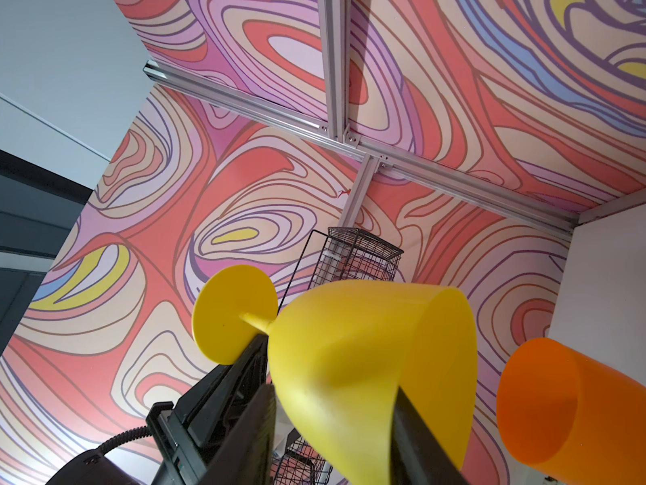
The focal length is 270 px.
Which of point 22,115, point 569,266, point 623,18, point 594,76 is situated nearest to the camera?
point 623,18

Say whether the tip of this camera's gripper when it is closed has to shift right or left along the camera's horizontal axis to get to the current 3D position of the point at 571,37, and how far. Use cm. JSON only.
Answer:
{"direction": "right", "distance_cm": 25.1}

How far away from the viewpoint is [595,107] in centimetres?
31.9

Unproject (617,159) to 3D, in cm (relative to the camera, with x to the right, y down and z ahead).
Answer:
(39.5, -10.4, 36.3)

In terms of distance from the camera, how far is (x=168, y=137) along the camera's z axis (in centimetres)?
63.2

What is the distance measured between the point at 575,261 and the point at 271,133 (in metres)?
0.607

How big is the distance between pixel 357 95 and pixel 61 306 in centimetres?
72.0

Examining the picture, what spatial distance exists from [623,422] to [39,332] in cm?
87.3

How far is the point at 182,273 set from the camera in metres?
0.566

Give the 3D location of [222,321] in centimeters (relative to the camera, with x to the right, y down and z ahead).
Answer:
(-7.7, 5.7, 20.8)

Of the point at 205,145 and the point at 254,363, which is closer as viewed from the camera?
the point at 254,363

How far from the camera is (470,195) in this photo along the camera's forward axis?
0.537 metres

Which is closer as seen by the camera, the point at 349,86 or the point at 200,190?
the point at 349,86

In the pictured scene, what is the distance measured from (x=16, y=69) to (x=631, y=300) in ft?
6.573

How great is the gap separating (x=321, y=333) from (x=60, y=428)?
0.737m

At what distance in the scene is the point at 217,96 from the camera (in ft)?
2.034

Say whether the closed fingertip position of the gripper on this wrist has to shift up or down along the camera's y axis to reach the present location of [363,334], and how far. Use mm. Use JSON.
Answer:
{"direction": "up", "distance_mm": 22}

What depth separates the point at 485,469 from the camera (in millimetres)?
459

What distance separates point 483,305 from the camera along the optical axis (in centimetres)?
50.8

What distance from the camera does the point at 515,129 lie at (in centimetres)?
39.5

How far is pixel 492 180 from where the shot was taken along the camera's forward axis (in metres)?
0.513

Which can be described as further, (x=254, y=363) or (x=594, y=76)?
(x=594, y=76)

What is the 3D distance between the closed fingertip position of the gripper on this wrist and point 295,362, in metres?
0.014

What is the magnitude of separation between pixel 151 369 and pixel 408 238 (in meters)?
0.562

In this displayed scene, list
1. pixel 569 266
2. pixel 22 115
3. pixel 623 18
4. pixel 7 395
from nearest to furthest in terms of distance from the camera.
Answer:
pixel 623 18, pixel 569 266, pixel 7 395, pixel 22 115

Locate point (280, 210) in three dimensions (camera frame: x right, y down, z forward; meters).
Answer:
(-0.091, -0.063, 0.576)

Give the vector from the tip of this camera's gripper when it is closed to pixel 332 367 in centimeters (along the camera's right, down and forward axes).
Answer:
(0.4, -1.2, -0.4)
